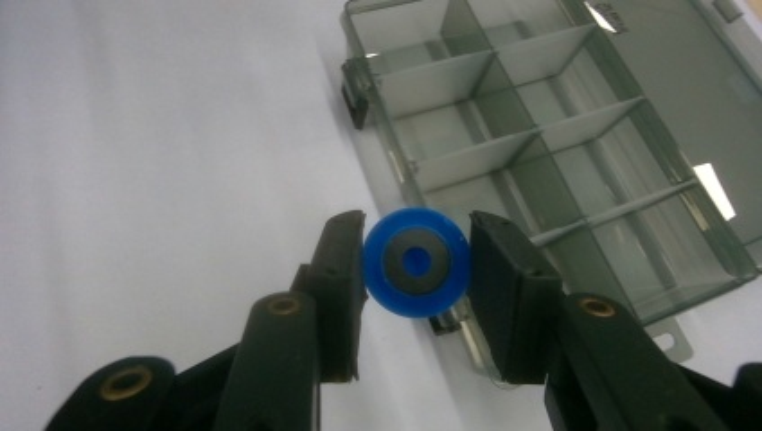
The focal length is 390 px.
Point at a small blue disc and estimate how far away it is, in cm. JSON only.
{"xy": [416, 261], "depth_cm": 8.7}
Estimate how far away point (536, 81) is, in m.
0.242
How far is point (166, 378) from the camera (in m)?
0.056
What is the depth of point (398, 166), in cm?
18.2
